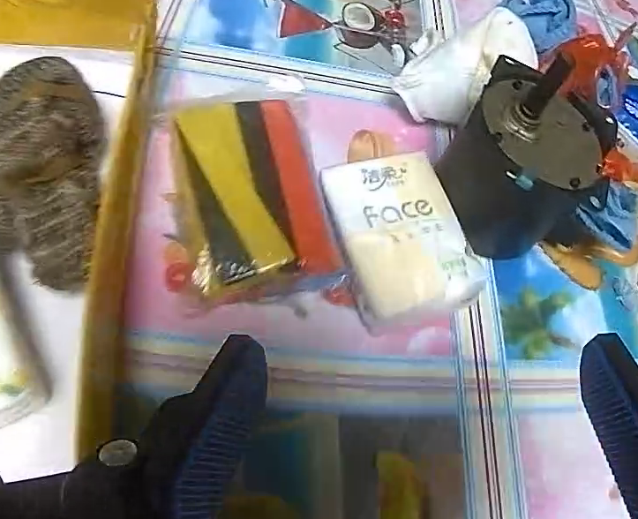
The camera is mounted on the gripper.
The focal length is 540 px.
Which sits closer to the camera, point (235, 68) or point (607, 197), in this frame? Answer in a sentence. Comparing how far point (235, 68) and point (607, 197) are from the camera, the nearer is point (607, 197).
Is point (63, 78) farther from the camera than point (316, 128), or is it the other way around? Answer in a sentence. Between point (316, 128) and point (63, 78), the one that lies farther from the camera is point (316, 128).
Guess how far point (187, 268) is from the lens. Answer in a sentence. The camera is separated from point (187, 268) by 19.6 centimeters.
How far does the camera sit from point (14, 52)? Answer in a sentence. The distance between the lens and point (14, 52) is 21.0 centimeters.
